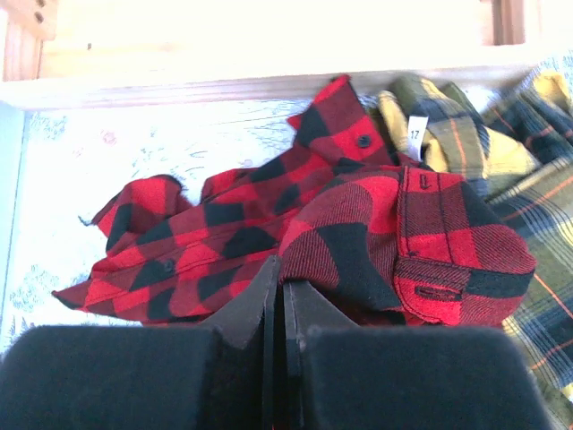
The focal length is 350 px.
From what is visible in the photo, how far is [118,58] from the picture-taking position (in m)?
0.427

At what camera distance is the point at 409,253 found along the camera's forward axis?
14.3 cm

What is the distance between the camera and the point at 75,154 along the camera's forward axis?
0.421m

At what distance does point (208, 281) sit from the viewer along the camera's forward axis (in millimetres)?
286

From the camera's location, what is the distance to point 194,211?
1.074 ft

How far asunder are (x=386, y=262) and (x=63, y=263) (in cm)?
40.5

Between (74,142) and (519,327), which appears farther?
(74,142)

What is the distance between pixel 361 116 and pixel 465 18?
0.570 ft

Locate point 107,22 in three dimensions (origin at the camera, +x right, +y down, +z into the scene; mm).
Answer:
(-230, -250, 435)

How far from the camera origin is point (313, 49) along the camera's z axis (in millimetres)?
389

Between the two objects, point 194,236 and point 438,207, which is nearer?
point 438,207

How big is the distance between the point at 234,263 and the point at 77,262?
0.761 feet

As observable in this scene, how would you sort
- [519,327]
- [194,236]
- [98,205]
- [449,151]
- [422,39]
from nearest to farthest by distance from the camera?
[519,327] < [449,151] < [194,236] < [422,39] < [98,205]

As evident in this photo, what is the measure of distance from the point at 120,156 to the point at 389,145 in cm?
30.7

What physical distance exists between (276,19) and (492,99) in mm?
254

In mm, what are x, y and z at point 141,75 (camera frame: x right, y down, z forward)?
(-155, -151, 360)

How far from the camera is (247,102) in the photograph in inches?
15.54

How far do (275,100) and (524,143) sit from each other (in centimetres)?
25.5

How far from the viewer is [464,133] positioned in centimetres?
29.3

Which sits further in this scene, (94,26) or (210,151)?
(94,26)

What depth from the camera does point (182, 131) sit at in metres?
0.403

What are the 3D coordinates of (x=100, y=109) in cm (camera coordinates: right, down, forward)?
(-23.1, -13.5, 42.2)

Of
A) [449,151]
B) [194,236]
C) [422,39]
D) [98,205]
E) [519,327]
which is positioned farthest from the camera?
[98,205]
